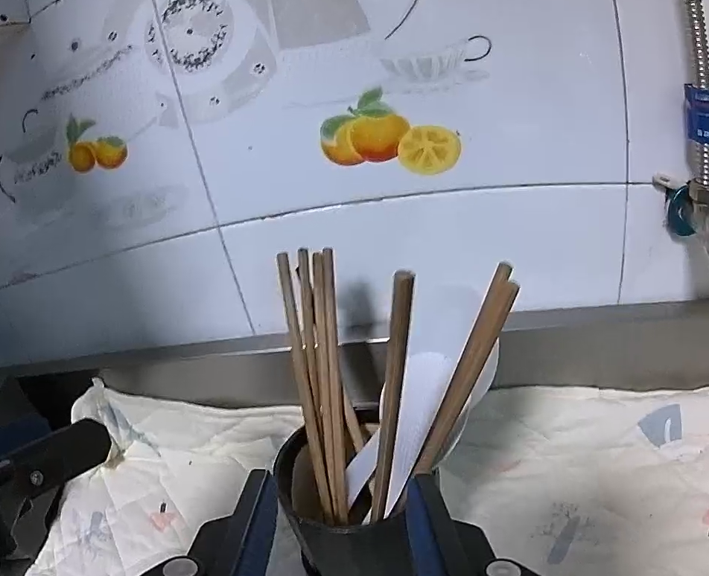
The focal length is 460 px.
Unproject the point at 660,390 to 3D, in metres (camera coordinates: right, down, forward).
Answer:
(0.288, 0.083, 0.350)

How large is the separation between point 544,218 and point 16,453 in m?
0.357

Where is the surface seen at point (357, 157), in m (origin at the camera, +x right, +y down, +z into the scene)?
(0.003, -0.097, 0.330)

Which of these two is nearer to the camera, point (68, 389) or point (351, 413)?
point (351, 413)

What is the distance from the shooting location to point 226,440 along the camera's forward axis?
431 mm

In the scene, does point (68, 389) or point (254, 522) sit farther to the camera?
point (68, 389)

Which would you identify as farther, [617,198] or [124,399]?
[124,399]

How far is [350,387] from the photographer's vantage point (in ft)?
1.291

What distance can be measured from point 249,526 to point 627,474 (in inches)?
14.08

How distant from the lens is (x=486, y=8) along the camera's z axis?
0.872 feet

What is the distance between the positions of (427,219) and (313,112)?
11.7 centimetres

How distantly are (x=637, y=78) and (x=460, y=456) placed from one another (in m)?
0.348

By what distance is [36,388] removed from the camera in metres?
0.445

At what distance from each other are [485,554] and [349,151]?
0.967 feet

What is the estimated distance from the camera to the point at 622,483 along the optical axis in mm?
310

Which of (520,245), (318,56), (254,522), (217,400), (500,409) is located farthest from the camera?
(217,400)

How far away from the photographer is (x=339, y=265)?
14.69 inches

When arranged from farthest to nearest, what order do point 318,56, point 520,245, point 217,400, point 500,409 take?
1. point 217,400
2. point 500,409
3. point 520,245
4. point 318,56

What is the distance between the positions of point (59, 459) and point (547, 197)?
1.131ft

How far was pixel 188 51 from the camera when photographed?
299 mm

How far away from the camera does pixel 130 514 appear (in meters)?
0.372

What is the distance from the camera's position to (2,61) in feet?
0.974

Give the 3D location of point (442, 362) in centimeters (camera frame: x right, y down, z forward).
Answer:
(5.1, 4.2, 25.8)
